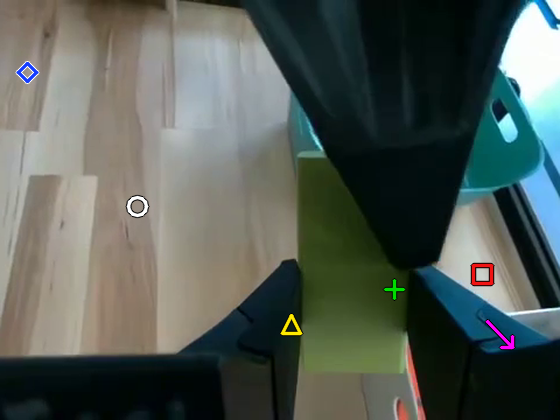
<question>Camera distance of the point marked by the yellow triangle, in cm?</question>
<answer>8.3</answer>
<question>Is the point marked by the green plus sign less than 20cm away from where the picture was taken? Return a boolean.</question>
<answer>true</answer>
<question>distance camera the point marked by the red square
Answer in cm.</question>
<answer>32.8</answer>
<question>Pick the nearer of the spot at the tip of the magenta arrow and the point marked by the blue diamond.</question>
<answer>spot at the tip of the magenta arrow</answer>
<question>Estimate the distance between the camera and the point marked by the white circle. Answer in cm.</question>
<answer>29.7</answer>
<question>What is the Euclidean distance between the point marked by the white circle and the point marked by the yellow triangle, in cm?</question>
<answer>24.2</answer>
